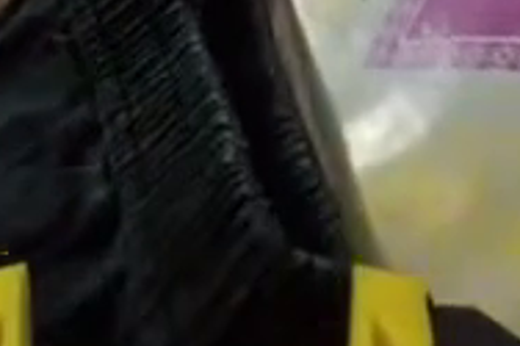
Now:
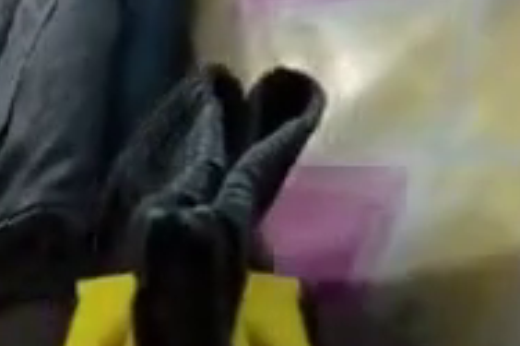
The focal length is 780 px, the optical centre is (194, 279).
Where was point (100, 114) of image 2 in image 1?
out of view
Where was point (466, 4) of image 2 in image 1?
out of view
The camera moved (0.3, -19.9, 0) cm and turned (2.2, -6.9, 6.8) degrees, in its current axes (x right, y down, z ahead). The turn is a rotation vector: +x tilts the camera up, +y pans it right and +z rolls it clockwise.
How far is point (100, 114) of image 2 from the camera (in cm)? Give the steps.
Same point in image 1: out of view, so can't triangulate
Estimated depth ≈ 41.2 cm
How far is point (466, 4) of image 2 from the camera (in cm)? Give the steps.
Same point in image 1: out of view, so can't triangulate
Estimated depth ≈ 31.4 cm
